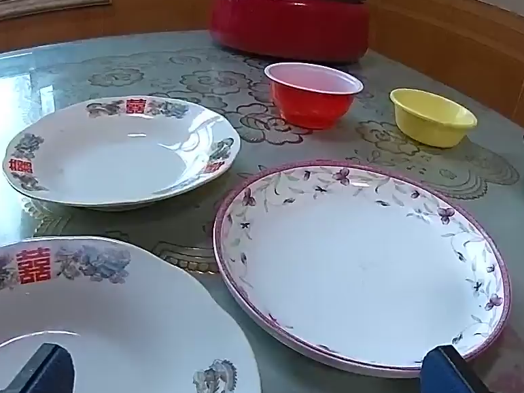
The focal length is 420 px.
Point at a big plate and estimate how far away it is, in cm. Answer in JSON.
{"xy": [119, 152], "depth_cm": 37.4}
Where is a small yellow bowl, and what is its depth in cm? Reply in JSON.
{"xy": [436, 122], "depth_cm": 43.9}
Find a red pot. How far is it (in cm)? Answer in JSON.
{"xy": [296, 14], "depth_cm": 65.8}
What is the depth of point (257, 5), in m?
0.661
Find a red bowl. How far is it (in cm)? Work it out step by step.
Pixel: (311, 97)
Edges: (270, 88), (350, 103)
Size in pixels = √((350 − 270)² + (103 − 88)²) = 81 px
Actual size ≈ 9.2 cm
Distance = focal length × actual size / size in pixels = 420 × 9.2 / 81 = 47.7 cm
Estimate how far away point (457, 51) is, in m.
1.355
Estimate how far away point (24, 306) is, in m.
0.206
